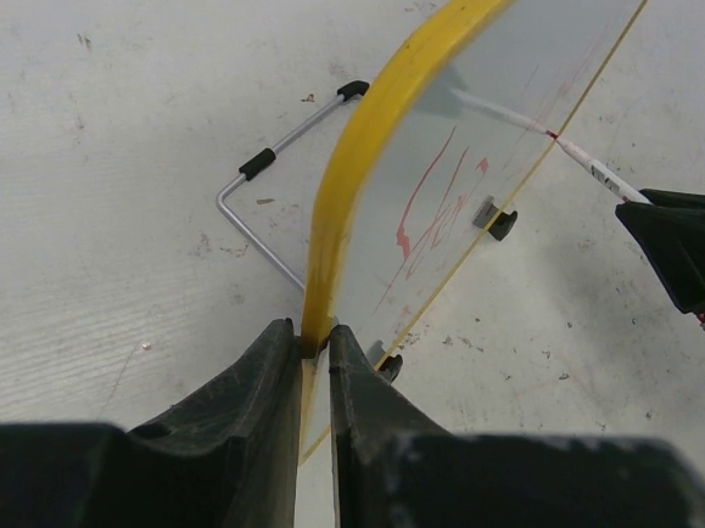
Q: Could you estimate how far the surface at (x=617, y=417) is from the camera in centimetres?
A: 44.6 cm
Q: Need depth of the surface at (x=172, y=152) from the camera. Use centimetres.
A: 34.5 cm
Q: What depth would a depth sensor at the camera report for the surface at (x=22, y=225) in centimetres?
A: 29.7 cm
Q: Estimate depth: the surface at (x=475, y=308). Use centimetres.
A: 41.4 cm
